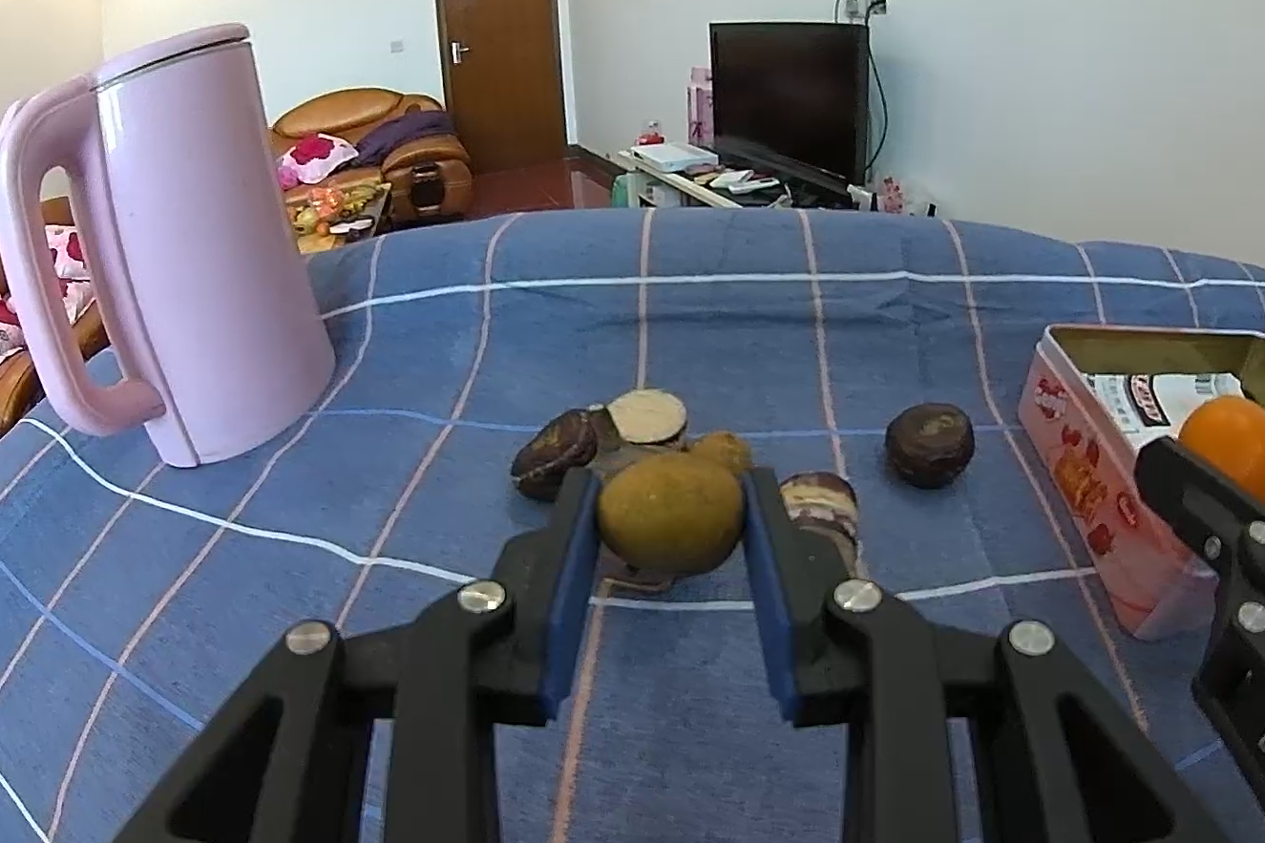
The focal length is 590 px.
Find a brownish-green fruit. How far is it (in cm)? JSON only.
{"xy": [673, 511], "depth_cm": 10.3}
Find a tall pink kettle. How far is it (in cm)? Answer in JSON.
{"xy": [185, 170], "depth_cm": 19.2}
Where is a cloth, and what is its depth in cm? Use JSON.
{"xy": [705, 812], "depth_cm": 11.5}
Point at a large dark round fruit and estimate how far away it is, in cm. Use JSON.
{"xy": [927, 442], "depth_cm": 21.8}
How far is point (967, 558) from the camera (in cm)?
18.5
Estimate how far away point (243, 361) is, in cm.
24.2
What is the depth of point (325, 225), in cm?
162.3
